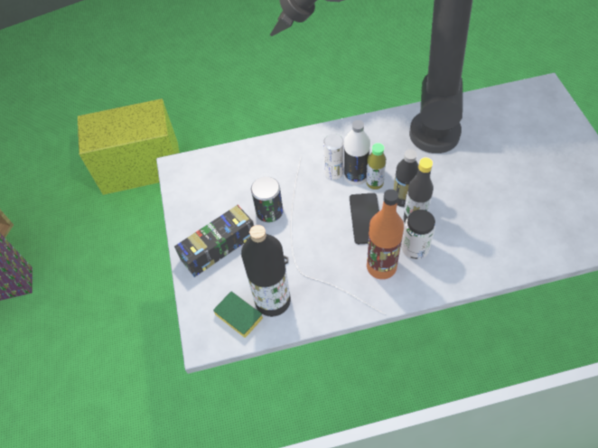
For this image, determine the depth of the bottle located at 385,238. No need to be exact. Answer: 1.2 m.
How far is it from the jar located at 418,234 over to the can located at 267,199? No need to be exact. Answer: 0.4 m.
Determine whether the jar located at 418,234 is located at a distance greater than 2 m from the camera. Answer: Nope.
the depth at the can located at 267,199? No need to be exact. Answer: 1.4 m.
